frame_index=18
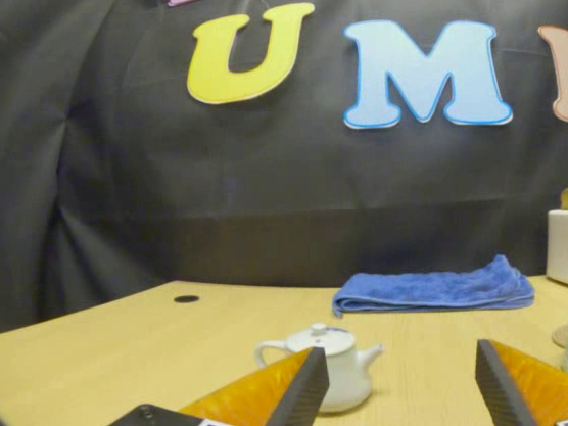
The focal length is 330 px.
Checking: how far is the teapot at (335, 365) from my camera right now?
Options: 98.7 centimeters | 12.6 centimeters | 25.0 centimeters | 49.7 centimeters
25.0 centimeters
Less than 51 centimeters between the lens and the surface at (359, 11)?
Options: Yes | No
No
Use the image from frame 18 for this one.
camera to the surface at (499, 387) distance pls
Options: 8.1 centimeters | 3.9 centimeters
8.1 centimeters
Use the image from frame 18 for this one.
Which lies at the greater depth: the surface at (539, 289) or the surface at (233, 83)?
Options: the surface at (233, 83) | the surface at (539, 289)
the surface at (233, 83)
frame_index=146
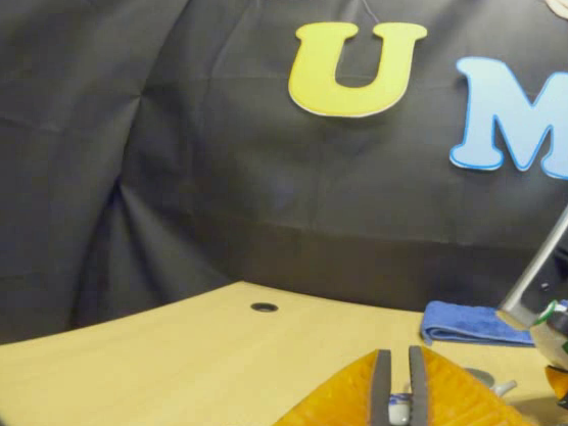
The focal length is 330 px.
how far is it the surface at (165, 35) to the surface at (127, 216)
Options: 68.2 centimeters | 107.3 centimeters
68.2 centimeters
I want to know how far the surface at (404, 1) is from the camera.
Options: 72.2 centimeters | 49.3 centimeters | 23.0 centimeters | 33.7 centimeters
72.2 centimeters
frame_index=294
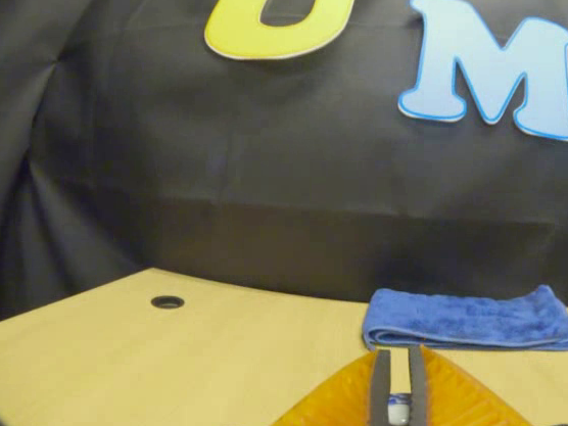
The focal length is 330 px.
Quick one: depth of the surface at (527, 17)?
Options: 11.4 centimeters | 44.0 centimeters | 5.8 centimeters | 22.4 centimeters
44.0 centimeters
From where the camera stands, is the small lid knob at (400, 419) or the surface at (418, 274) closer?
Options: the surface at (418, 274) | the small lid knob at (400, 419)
the small lid knob at (400, 419)
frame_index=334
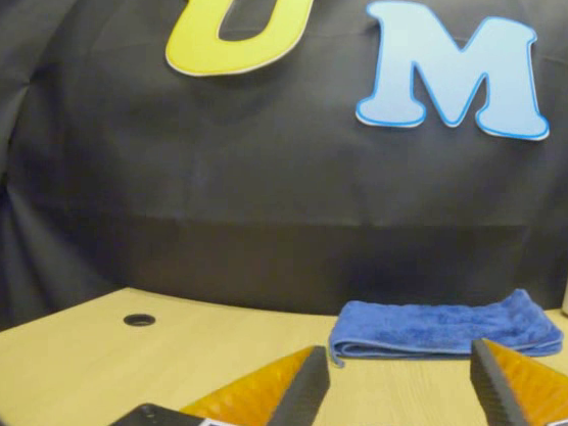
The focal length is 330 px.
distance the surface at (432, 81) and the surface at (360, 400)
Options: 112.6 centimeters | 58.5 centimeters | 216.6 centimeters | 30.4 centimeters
58.5 centimeters
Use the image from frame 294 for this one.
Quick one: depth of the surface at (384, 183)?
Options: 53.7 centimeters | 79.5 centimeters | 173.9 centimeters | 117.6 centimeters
53.7 centimeters
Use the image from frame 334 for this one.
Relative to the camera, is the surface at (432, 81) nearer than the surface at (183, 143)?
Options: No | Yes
Yes
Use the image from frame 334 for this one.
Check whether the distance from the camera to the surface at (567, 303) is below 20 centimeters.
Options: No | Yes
No
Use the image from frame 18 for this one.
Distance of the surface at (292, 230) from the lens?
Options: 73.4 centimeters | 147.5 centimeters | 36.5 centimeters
73.4 centimeters
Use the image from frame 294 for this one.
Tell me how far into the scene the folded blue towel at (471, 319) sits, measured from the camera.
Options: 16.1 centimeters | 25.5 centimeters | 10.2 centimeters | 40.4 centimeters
40.4 centimeters
